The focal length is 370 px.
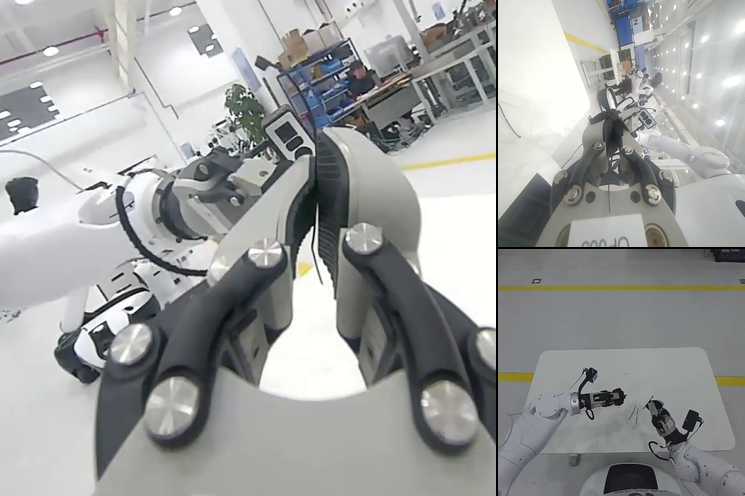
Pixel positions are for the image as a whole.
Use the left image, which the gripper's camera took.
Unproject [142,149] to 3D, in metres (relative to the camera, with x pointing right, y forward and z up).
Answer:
(-1.776, 6.380, 1.732)

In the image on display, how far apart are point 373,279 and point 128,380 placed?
0.050 metres

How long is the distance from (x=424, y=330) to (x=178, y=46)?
6.665 metres

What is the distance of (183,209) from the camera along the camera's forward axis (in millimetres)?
304

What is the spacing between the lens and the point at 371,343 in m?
0.088

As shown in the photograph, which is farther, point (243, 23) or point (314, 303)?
point (243, 23)

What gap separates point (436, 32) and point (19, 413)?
4.987 metres

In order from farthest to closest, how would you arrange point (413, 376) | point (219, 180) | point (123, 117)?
point (123, 117)
point (219, 180)
point (413, 376)

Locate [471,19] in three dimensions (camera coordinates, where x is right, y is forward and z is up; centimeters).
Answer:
(233.7, 302.5, 235.7)

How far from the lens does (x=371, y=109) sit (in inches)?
147.32

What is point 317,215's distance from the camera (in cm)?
11.8

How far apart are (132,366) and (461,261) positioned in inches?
21.37

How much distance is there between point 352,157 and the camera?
10.1cm

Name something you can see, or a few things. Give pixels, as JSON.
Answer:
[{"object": "zip tie", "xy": [317, 256]}]

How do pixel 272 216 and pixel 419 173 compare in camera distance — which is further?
pixel 419 173

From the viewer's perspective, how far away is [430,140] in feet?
11.265

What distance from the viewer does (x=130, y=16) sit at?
196.48 inches

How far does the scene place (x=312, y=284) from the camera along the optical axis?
73.3 centimetres
